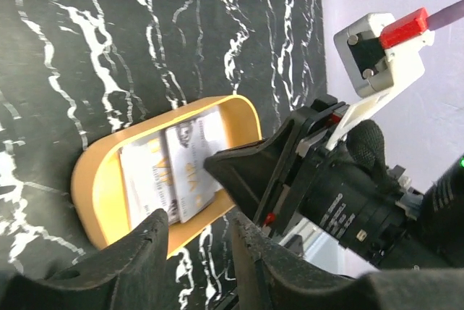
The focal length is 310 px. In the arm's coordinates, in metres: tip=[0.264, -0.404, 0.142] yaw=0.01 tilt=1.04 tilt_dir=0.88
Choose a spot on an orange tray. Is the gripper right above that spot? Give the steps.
Orange tray: at (97, 185)
Going straight down, the gripper lands at: (75, 183)
Offset right in the image: about -0.007 m, ignoring height (the point only appears right of the landing spot because of the viewpoint)
Offset up in the image: about 0.004 m
Image right, in the arm's axes = (cos(yaw), sin(yaw)) = (cos(0.01), sin(0.01)) = (1.000, 0.010)
Image up, in the arm's axes = (-sin(yaw), cos(yaw)) = (-0.010, 1.000)
Move = offset right * image right + offset up * image up = -0.007 * (1.000, 0.010) + 0.004 * (-0.010, 1.000) = (-0.007, 0.004) m
Target = tip + move = (0.264, -0.404) + (-0.007, 0.004) = (0.257, -0.400) m
Length of the move = sqrt((-0.007)^2 + 0.004^2) = 0.008 m
Lined up (within 0.02 m)? 0.008 < 0.02, so yes
